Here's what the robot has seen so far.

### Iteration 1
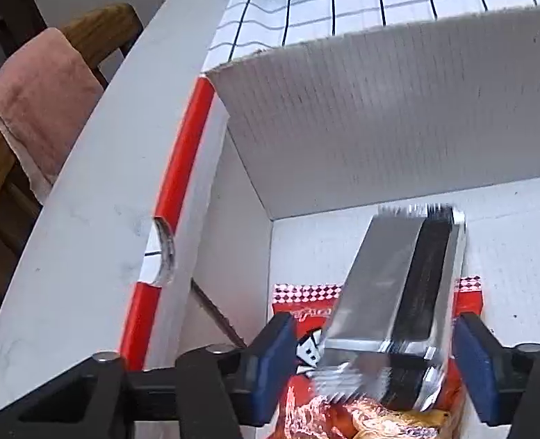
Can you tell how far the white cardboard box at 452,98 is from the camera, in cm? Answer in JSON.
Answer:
{"answer_cm": 24.1}
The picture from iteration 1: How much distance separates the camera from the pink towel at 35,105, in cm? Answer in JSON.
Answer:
{"answer_cm": 59.4}

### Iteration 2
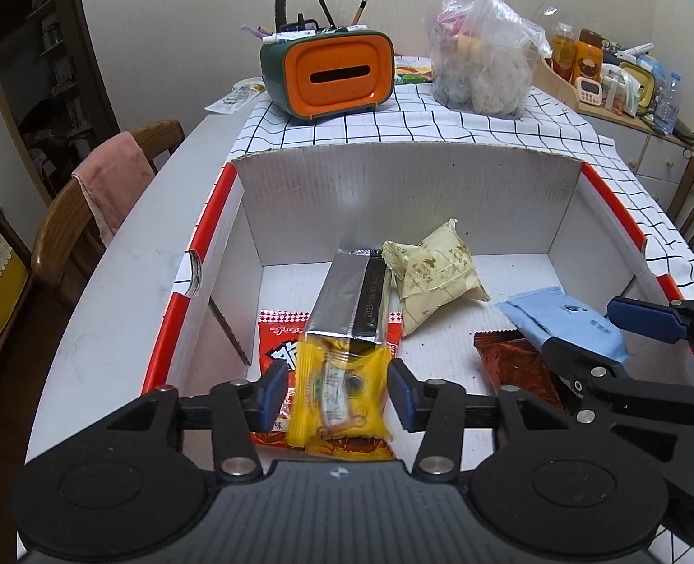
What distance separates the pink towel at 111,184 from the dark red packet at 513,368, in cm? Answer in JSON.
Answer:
{"answer_cm": 64.8}
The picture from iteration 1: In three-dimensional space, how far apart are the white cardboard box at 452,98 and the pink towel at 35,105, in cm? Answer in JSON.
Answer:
{"answer_cm": 52.9}
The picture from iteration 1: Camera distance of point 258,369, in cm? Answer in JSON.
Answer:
{"answer_cm": 10.2}
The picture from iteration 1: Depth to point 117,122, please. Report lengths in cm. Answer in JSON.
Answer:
{"answer_cm": 46.4}
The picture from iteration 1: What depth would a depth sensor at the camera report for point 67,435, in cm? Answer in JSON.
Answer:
{"answer_cm": 7.1}
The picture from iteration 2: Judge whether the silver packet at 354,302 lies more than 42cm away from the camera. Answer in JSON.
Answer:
{"answer": false}
